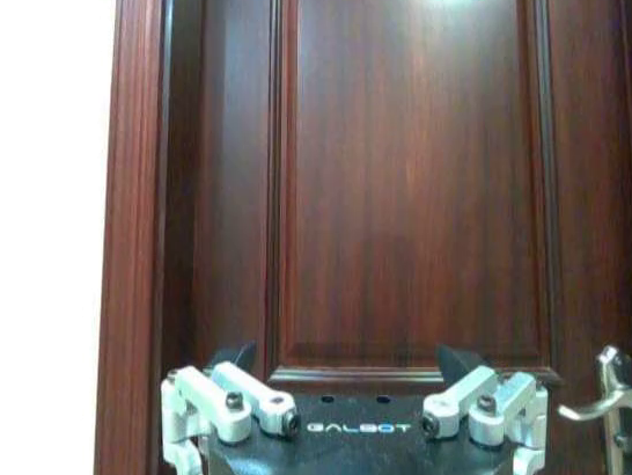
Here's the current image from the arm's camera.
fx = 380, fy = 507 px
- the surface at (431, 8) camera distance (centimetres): 59.5
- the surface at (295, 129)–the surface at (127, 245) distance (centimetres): 27.4
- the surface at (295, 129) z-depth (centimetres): 60.6
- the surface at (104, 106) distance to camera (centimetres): 54.7
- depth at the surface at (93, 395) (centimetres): 51.2
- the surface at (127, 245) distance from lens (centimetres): 50.3
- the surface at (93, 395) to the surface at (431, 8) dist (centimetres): 65.1
